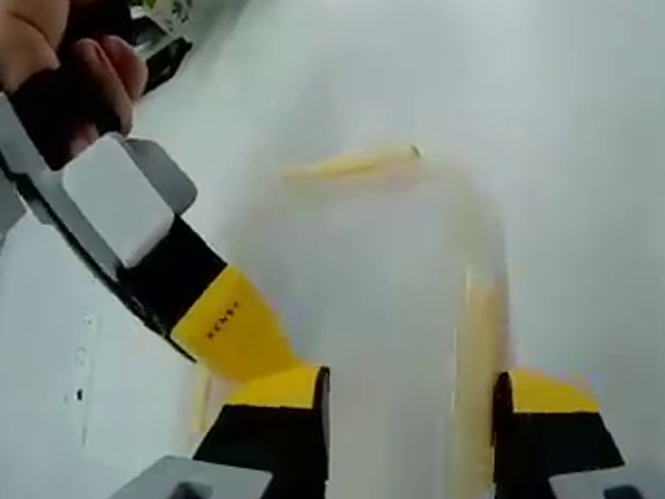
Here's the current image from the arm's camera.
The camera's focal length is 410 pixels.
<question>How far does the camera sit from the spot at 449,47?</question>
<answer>About 26.6 cm</answer>
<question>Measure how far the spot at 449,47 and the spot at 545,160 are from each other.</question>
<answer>About 12.8 cm</answer>
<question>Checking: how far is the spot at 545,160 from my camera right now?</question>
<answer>About 19.6 cm</answer>
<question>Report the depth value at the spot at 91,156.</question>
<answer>About 8.0 cm</answer>
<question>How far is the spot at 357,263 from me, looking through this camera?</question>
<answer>About 23.3 cm</answer>
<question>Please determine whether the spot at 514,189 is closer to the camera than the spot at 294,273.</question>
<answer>Yep</answer>
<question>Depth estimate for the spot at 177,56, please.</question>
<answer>About 50.3 cm</answer>
